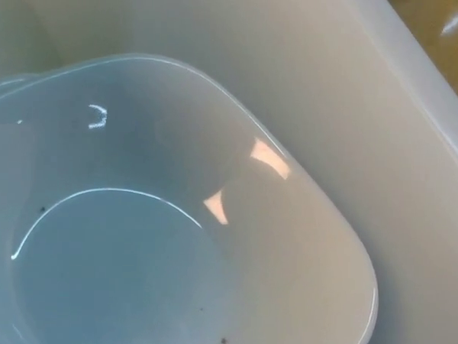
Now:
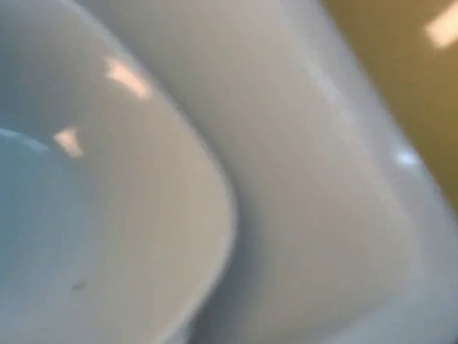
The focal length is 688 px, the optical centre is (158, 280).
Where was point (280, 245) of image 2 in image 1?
[424, 315]
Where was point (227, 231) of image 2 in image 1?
[376, 298]
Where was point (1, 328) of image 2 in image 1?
out of view
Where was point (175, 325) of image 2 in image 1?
out of view
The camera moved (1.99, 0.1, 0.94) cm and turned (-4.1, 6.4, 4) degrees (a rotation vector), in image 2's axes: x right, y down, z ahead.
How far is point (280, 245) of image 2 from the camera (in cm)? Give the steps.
In image 1: (424, 315)
Lens distortion: small
With the camera's turn undone = (424, 315) rotated by (4.1, -6.4, -4) degrees = (339, 250)
Shift in x = 339 - 280 = 59 px
Pixels from centre = 339 - 158 = 181 px
Depth = (focal length × move right - pixels from centre × move ahead) / shift = (688 × 1.99 - 181 × 0.94) / 59 = (1369.12 - 170.14) / 59 = 1198.98 / 59 = 20.3 cm
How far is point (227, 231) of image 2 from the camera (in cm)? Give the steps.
In image 1: (376, 298)
Lens distortion: small
With the camera's turn undone = (376, 298) rotated by (4.1, -6.4, -4) degrees = (293, 237)
Shift in x = 293 - 227 = 66 px
Pixels from centre = 293 - 158 = 135 px
Depth = (focal length × move right - pixels from centre × move ahead) / shift = (688 × 1.99 - 135 × 0.94) / 66 = (1369.12 - 126.9) / 66 = 1242.22 / 66 = 18.8 cm
